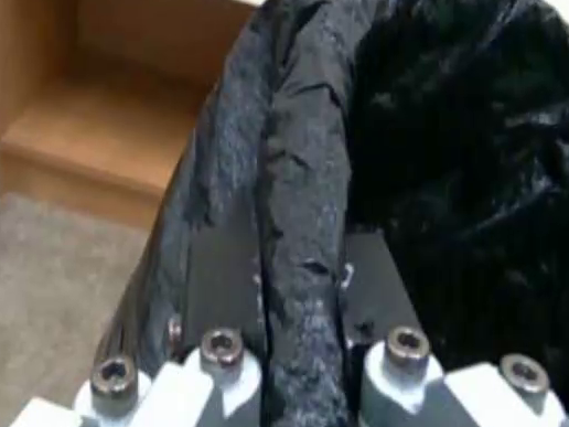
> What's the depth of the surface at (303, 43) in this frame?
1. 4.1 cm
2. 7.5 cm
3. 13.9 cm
3
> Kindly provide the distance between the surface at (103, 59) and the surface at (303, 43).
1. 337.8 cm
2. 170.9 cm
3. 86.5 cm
3
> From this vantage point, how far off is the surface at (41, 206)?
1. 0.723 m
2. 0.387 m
1
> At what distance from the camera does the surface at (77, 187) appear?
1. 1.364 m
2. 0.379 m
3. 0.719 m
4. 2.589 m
3
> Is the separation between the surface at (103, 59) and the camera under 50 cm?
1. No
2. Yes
1
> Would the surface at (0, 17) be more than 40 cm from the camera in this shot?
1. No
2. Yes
2
